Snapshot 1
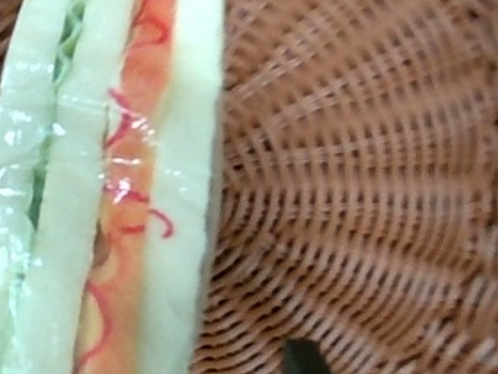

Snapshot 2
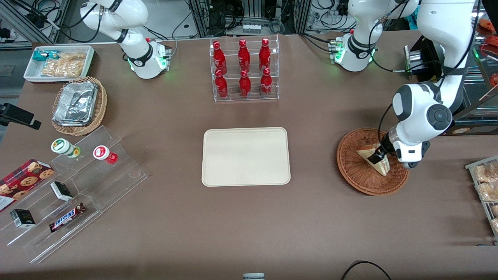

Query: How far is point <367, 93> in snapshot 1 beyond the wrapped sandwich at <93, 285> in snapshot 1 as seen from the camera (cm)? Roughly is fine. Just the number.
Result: 9
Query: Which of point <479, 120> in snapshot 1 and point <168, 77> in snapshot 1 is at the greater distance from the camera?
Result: point <479, 120> in snapshot 1
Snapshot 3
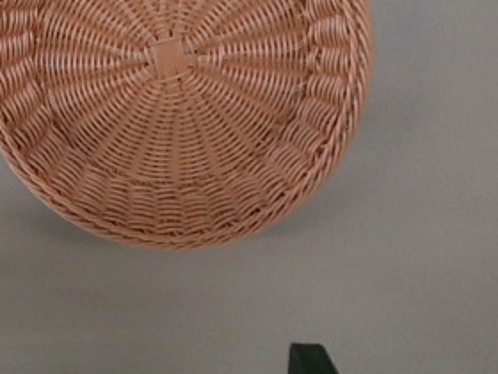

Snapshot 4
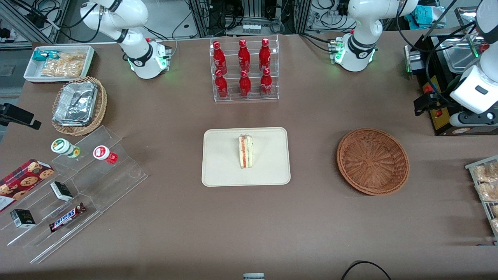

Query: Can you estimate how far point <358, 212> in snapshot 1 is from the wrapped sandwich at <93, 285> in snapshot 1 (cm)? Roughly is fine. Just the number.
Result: 12
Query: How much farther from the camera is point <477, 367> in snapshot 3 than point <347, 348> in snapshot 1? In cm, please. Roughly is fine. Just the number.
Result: 42
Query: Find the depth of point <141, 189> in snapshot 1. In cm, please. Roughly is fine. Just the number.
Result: 14
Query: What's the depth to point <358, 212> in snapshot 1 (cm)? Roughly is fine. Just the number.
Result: 23
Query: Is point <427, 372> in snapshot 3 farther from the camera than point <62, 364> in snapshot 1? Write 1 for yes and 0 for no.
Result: 1
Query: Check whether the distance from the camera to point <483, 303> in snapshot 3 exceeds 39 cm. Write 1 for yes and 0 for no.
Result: 1
